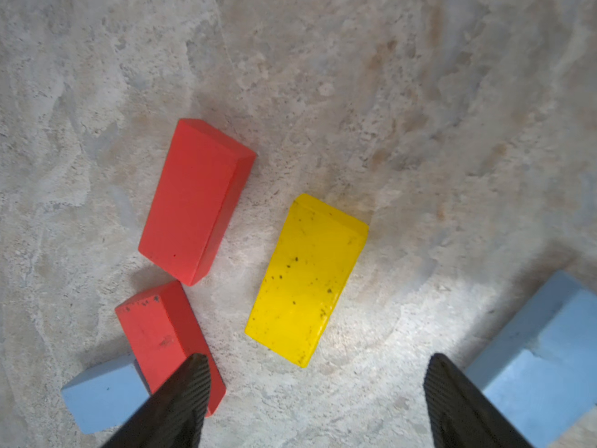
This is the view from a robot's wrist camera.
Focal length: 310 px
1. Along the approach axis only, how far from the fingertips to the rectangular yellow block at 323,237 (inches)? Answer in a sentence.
The forward distance from the fingertips along the approach axis to the rectangular yellow block at 323,237 is 1.3 inches.
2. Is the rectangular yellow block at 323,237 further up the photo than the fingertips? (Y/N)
Y.
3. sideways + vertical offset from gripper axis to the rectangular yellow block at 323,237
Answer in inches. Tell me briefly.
Move the gripper 0.1 inches right and 0.9 inches up.
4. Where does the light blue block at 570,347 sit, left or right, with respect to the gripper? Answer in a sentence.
The light blue block at 570,347 lies to the gripper's right.
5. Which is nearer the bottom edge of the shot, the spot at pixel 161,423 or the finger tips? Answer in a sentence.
The spot at pixel 161,423 is nearer the bottom of the shot than the finger tips.
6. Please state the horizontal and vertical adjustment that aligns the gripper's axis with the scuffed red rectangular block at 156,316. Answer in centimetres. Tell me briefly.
Move 7.5 centimetres left and 2.6 centimetres down.
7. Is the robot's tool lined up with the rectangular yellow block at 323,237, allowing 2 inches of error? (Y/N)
Y
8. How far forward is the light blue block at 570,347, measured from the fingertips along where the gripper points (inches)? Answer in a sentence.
Counting only the direction the gripper points, the light blue block at 570,347 is ahead of the jaw tips by 0.3 inches.
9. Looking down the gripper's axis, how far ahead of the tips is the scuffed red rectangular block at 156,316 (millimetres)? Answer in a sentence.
Only counting the approach direction, the scuffed red rectangular block at 156,316 is forward of the fingertip plane by 41 millimetres.
